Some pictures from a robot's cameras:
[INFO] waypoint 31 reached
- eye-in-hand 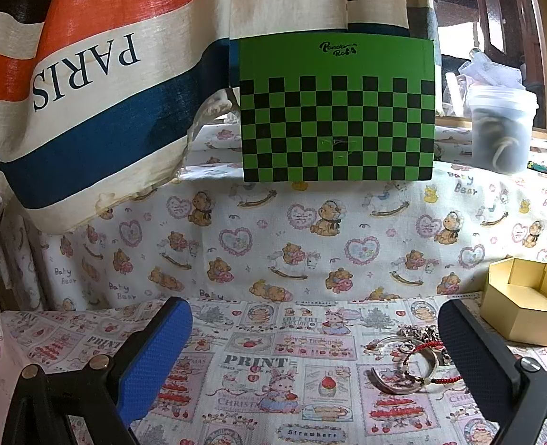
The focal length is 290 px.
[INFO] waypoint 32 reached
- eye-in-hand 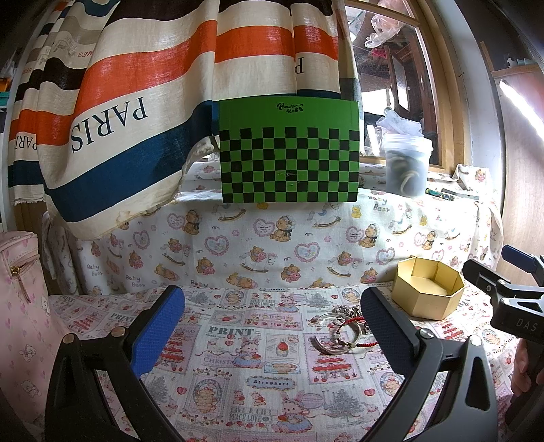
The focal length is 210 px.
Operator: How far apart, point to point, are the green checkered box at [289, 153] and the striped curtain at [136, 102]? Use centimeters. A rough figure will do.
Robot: 23 cm.
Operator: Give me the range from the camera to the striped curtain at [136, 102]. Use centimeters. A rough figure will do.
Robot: 21 cm.
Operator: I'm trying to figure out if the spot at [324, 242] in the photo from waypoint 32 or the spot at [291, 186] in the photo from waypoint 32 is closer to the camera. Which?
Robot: The spot at [291, 186] in the photo from waypoint 32.
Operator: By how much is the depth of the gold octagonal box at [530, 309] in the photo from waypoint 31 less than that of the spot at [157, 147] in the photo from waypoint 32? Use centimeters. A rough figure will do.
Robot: 7 cm.
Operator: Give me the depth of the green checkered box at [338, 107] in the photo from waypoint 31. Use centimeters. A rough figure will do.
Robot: 22 cm.
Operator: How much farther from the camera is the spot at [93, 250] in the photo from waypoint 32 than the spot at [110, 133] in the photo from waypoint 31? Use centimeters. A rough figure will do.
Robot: 6 cm.
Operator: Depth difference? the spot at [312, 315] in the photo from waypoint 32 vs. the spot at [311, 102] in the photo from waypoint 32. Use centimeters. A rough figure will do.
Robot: 4 cm.
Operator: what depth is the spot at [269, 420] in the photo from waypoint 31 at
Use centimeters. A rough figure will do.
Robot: 17 cm.
